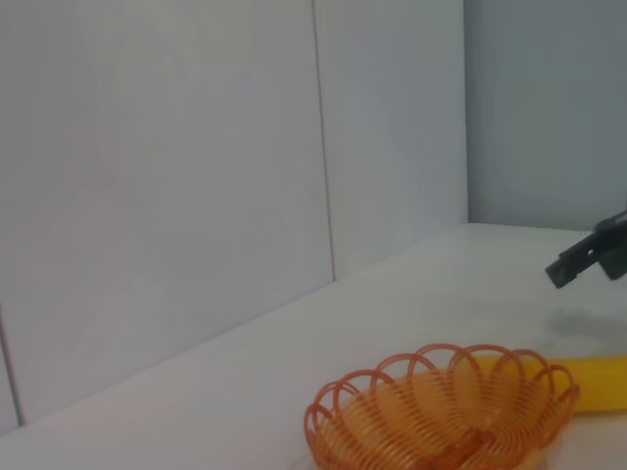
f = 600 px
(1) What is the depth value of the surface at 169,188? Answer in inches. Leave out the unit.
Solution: 20.9
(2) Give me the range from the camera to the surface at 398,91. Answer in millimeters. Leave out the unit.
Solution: 791
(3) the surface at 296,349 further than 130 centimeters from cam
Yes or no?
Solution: no
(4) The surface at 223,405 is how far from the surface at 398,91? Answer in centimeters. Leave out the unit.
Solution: 49.6
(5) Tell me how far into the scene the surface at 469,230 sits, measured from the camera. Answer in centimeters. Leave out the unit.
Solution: 94.0
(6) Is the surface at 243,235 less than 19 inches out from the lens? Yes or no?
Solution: no
